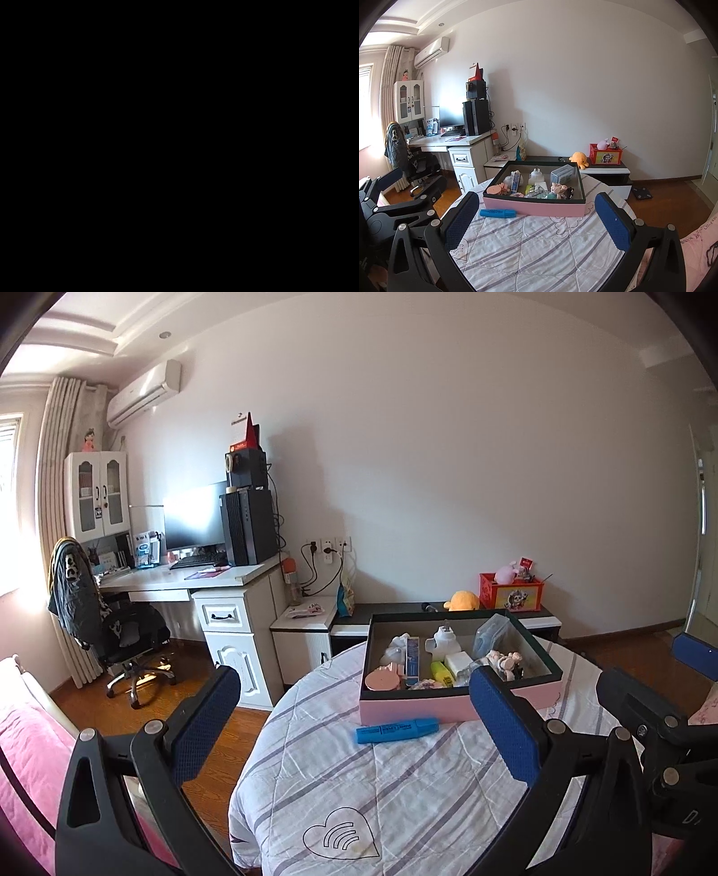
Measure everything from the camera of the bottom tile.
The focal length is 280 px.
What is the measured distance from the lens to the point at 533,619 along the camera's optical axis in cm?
118.1

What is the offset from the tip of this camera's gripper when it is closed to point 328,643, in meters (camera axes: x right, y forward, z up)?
(-0.110, 1.135, -0.225)

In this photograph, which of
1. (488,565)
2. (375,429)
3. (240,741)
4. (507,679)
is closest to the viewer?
(507,679)

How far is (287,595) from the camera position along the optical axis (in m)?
1.504

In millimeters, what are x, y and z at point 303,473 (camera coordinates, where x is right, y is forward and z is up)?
(-273, 1429, 633)

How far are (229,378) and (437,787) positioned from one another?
2.119 m

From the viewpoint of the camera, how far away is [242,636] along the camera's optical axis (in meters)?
1.153

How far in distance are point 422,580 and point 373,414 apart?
96.1 centimetres

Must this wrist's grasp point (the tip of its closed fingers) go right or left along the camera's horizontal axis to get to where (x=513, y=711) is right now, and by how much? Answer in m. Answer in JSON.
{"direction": "right", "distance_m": 0.053}

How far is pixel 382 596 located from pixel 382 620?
1044 mm

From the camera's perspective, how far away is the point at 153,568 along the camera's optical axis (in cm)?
157.7

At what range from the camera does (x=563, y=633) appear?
1.467m

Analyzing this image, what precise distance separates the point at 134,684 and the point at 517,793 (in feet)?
6.364

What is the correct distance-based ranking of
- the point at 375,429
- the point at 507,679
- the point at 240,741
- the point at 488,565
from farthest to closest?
1. the point at 488,565
2. the point at 375,429
3. the point at 240,741
4. the point at 507,679

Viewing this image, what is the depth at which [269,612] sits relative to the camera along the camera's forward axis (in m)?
1.309

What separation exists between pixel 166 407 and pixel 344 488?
5.203 feet

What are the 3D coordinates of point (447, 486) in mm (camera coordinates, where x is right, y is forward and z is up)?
(503, 1347, 536)

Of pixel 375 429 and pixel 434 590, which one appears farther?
pixel 434 590

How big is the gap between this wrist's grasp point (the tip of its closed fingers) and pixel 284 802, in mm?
213

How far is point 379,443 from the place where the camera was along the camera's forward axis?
1.333 metres

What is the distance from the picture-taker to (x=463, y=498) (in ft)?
4.432

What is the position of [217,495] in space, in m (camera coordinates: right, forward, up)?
(-0.775, 1.387, 0.521)

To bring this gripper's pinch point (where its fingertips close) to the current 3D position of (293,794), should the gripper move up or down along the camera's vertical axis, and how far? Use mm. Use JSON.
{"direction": "down", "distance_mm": 180}

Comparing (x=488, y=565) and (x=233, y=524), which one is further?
(x=488, y=565)

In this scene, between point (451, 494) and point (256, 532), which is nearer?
point (256, 532)

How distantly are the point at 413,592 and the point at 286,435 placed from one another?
3.812 ft

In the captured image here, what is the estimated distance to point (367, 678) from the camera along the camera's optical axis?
1.124ft
